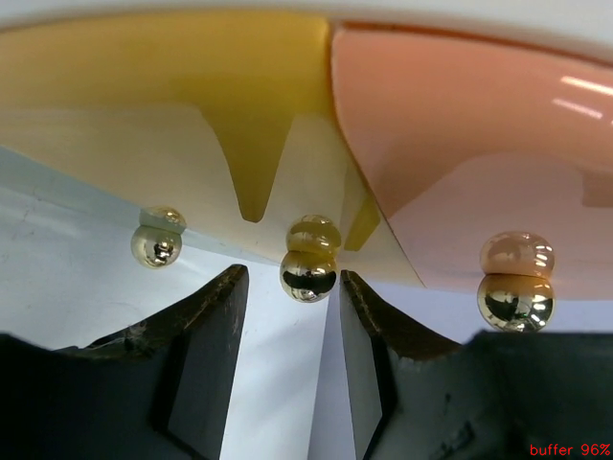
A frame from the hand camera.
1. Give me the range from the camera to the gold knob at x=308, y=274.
136 mm
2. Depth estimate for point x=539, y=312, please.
112 mm
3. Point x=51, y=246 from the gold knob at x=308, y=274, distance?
140 mm
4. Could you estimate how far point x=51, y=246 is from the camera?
188 mm
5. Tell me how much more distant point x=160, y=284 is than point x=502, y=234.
173 mm
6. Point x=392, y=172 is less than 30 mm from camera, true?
no
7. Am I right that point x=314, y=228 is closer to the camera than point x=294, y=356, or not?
yes
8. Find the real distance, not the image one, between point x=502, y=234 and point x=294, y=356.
455 mm
